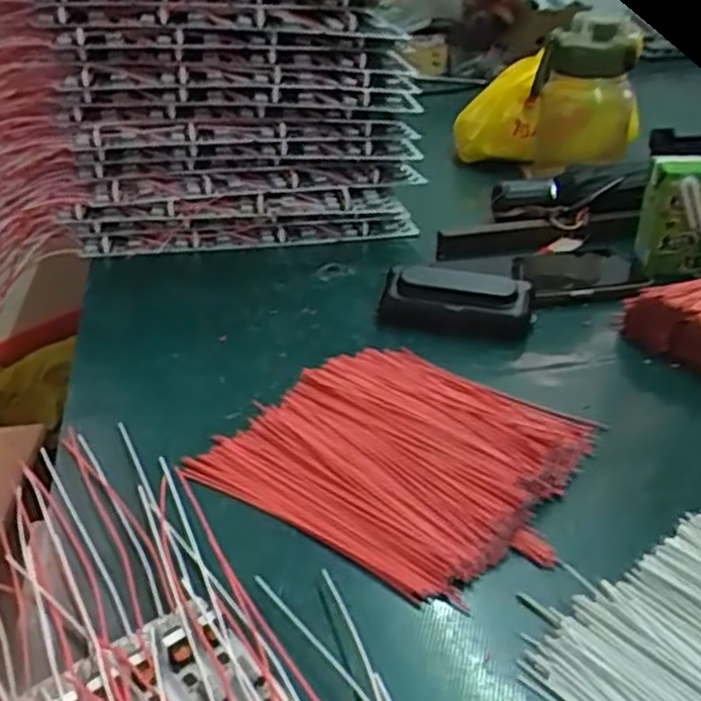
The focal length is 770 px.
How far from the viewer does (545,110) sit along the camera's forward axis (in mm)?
772

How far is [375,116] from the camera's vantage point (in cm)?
65.7

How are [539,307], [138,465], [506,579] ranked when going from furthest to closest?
[539,307], [138,465], [506,579]

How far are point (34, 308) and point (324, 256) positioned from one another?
1.00 meters

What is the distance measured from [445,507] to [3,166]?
0.52 meters

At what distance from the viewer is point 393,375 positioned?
45.8 centimetres

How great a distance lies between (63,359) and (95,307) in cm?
87.4

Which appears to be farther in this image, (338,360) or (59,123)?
(59,123)

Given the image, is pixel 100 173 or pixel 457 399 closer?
pixel 457 399

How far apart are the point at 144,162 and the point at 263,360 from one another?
252mm

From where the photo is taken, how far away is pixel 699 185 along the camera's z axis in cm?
57.3

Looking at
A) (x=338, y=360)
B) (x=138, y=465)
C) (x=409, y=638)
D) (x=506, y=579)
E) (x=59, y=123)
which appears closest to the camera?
(x=409, y=638)

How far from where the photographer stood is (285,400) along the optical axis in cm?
44.0

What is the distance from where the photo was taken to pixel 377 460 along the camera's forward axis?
1.305ft

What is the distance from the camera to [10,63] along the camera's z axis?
629 millimetres

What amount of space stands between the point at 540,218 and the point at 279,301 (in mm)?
243

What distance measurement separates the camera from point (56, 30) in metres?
0.60

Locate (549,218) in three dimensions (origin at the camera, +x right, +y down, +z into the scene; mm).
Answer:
(172, -114, 667)

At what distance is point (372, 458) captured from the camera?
0.40 meters

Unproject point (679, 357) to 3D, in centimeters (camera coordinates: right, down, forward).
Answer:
(21.4, 0.4, 50.2)

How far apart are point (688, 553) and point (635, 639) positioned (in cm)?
4.9

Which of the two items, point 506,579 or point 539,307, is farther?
point 539,307

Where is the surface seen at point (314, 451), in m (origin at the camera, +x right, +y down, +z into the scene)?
(-0.019, 0.053, 0.408)
